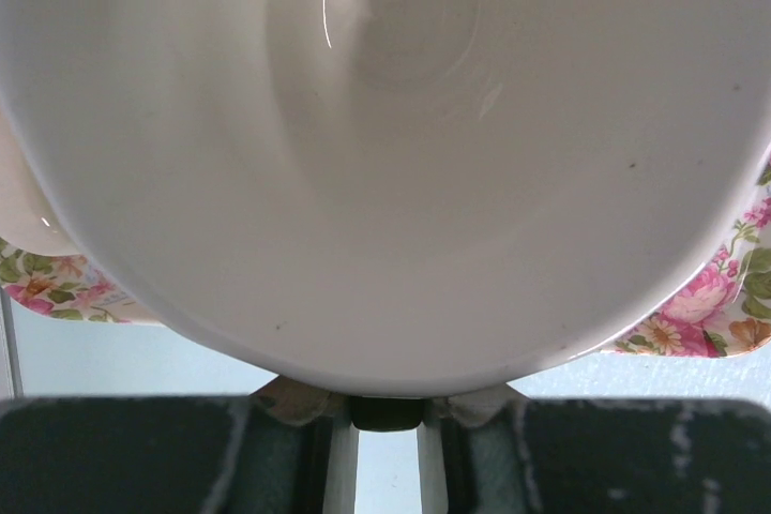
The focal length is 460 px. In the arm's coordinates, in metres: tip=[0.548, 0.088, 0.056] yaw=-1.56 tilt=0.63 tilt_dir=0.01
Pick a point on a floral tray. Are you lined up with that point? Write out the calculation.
Floral tray: pixel (722, 316)
Going straight down, the gripper lands at: (391, 316)
Gap right in the image ≈ 0.133 m
Gap up in the image ≈ -0.013 m
Image right, in the arm's axes = (cos(yaw), sin(yaw)) = (cos(-1.56), sin(-1.56)) = (0.011, -1.000)
Image up, in the arm's axes = (-sin(yaw), cos(yaw)) = (1.000, 0.011)
Move = gap right × image right + gap up × image up = 0.133 × (0.011, -1.000) + (-0.013) × (1.000, 0.011) = (-0.012, -0.133) m
Goal = tip + move = (0.548, 0.088) + (-0.012, -0.133) = (0.536, -0.045) m
Length of the move = √((-0.012)² + (-0.133)²) = 0.134 m
Lined up (within 0.02 m)? 0.134 ≥ 0.02, so no
